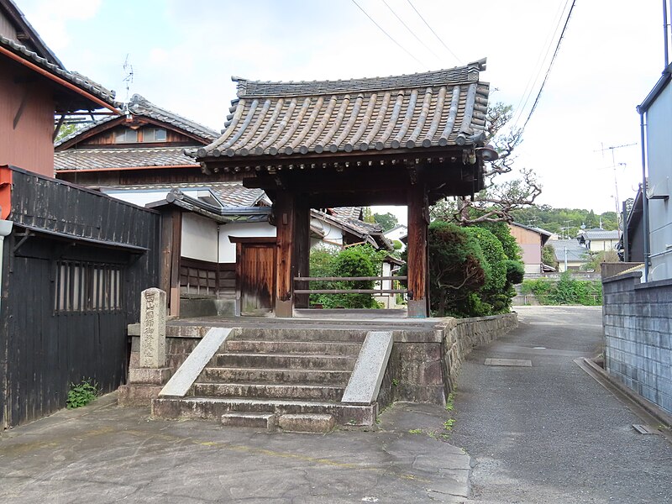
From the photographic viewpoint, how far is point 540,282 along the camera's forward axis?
170 ft

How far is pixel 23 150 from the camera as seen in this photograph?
12.2 meters

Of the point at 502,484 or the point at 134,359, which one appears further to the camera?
the point at 134,359

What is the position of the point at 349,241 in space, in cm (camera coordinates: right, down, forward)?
(61, -49, 2697)

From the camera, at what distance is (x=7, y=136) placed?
463 inches

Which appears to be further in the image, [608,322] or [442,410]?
[608,322]

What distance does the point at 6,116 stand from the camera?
38.2ft

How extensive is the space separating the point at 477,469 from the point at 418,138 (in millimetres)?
6259

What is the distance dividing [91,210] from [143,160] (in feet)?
37.9

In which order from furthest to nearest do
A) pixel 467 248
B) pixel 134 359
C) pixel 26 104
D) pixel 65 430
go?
1. pixel 467 248
2. pixel 26 104
3. pixel 134 359
4. pixel 65 430

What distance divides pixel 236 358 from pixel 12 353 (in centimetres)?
309

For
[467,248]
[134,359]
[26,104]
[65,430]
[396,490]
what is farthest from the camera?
[467,248]

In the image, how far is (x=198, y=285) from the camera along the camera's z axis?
519 inches

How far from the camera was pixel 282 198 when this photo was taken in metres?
12.3

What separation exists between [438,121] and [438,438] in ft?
21.5

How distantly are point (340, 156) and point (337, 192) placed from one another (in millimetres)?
2458

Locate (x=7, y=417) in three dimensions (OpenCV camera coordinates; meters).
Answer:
(-4.41, 2.23, 7.71)

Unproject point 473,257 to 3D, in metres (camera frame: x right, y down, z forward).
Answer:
(3.92, 0.16, 16.39)

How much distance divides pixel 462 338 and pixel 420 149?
6.60 metres

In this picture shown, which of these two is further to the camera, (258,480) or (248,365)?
(248,365)

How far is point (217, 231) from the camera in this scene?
14.0 m

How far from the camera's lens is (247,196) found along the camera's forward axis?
18438mm

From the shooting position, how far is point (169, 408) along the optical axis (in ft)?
25.8
